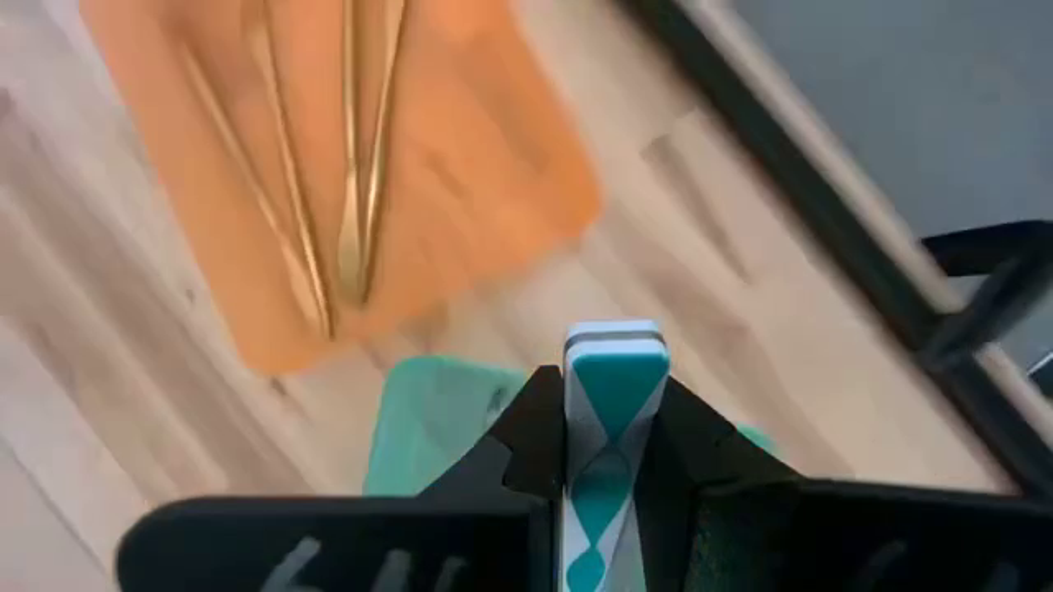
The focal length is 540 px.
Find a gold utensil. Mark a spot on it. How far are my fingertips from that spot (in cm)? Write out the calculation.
Where the fingertips would meet: pixel (583, 391), depth ≈ 10.9 cm
Gold utensil: pixel (203, 87), depth ≈ 32.4 cm
Ahead = object depth − fingertip depth = 32.4 − 10.9 = 21.5 cm
Right of the fingertips ≈ -21.2 cm
Down from the fingertips ≈ -14.9 cm
Distance = √(ahead² + right² + down²) = √(21.5² + (-21.2)² + (-14.9)²) = 33.7 cm
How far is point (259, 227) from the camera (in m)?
0.320
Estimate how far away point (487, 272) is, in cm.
31.7
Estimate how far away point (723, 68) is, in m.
0.307
